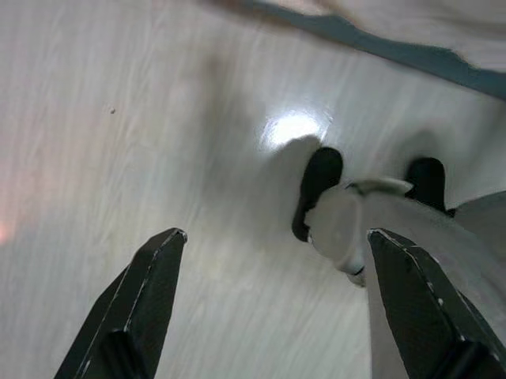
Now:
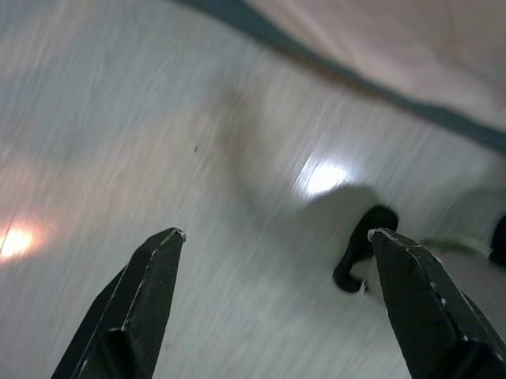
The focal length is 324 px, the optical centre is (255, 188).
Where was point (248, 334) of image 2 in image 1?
[203, 294]
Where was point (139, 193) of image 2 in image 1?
[63, 169]
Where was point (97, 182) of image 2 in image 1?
[16, 164]
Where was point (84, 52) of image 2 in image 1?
out of view
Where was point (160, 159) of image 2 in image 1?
[78, 129]
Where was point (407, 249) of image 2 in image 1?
on the gripper
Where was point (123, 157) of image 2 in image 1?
[38, 132]
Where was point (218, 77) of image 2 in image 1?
[123, 29]
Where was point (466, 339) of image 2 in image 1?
on the gripper
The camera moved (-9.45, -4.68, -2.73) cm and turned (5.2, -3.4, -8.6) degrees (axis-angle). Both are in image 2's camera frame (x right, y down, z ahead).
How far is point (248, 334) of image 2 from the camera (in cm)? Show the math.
Match in image 1: (203, 294)
Lens distortion: small
Corrected for the turn = (203, 294) rotated by (-5.2, 3.4, 8.6) degrees = (203, 318)
Disparity in x = 203 − 248 = -45 px
Pixels from centre = 203 − 255 = -52 px
Depth = (focal length × move right − pixels from centre × move ahead) / disparity = (324 × (-9.45) − (-52) × (-2.73)) / (-45) = (-3061.8 − 141.96) / (-45) = -3203.76 / (-45) = 71.2 cm
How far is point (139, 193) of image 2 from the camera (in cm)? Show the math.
Match in image 1: (63, 169)
Lens distortion: small
Corrected for the turn = (63, 169) rotated by (-5.2, 3.4, 8.6) degrees = (92, 172)
Disparity in x = 92 − 139 = -47 px
Pixels from centre = 92 − 255 = -163 px
Depth = (focal length × move right − pixels from centre × move ahead) / disparity = (324 × (-9.45) − (-163) × (-2.73)) / (-47) = (-3061.8 − 444.99) / (-47) = -3506.79 / (-47) = 74.6 cm
